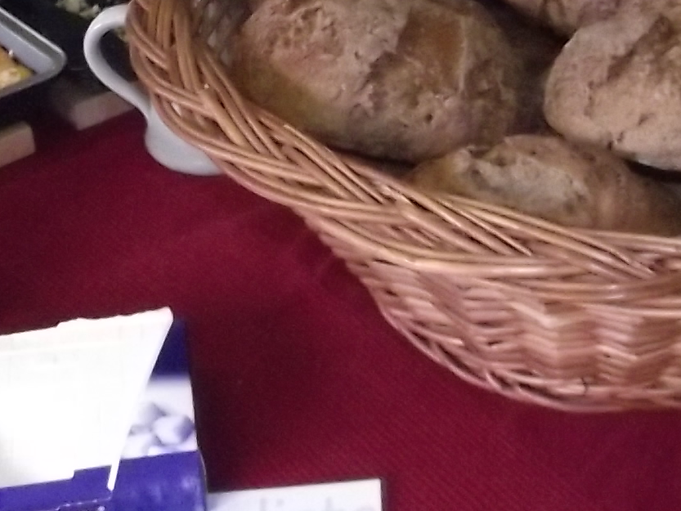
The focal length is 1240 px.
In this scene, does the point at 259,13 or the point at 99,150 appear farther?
the point at 99,150

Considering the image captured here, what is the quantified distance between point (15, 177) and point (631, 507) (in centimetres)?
52

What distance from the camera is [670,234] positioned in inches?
23.7

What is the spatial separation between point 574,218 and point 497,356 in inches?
4.6

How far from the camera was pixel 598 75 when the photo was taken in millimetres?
625

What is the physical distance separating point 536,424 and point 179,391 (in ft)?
0.66

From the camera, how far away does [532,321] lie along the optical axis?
1.96 feet

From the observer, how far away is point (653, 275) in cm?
52

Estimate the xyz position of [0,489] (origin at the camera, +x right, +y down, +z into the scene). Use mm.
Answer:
(-164, 114, 630)

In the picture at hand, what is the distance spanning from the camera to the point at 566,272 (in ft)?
1.73

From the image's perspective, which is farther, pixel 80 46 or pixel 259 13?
pixel 80 46

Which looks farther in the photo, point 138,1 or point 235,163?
point 138,1

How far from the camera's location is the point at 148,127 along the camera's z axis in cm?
95

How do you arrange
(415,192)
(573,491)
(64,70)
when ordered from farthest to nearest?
(64,70), (573,491), (415,192)

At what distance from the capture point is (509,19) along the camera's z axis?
0.80 metres

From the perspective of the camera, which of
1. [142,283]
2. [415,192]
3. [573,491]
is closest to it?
[415,192]

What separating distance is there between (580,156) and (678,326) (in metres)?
0.10

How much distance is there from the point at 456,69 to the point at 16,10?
21.9 inches

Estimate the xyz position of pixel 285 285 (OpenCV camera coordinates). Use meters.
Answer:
(-0.03, 0.02, 0.82)

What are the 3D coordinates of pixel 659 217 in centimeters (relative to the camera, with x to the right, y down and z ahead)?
(16, -2, 60)

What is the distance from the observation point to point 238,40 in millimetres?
717

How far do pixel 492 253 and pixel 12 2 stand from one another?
0.70 meters

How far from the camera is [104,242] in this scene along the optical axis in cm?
88
